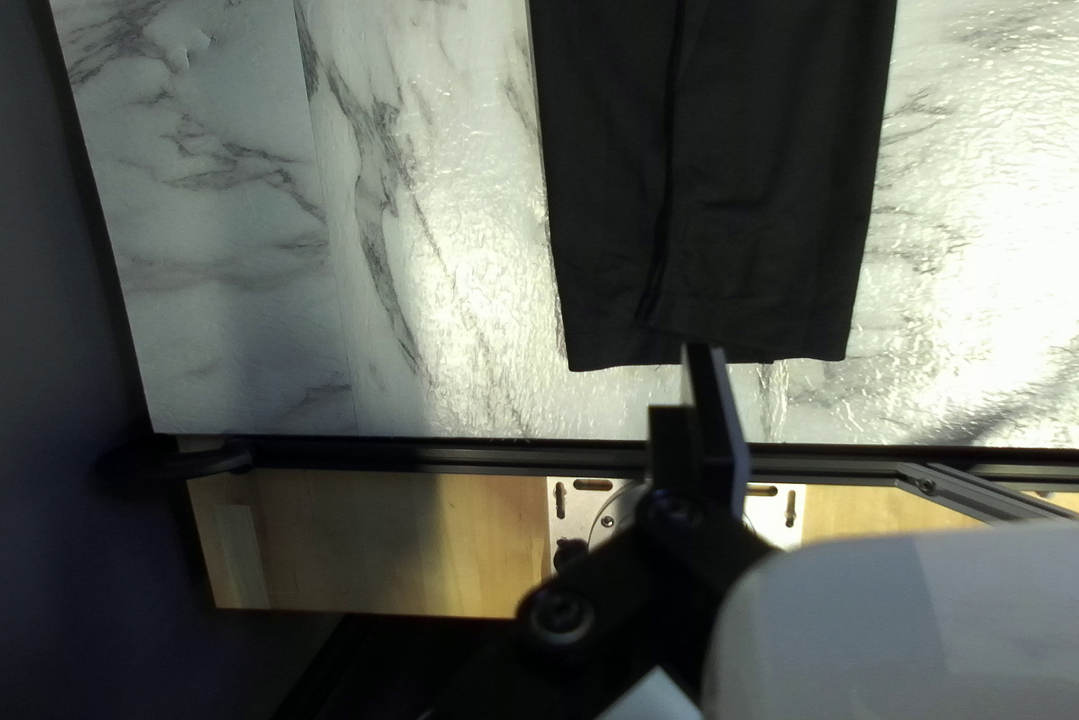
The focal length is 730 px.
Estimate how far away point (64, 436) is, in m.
0.502
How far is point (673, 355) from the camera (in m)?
0.484
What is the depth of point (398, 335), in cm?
50.6
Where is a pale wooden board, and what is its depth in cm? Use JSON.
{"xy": [403, 543], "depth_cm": 57.3}
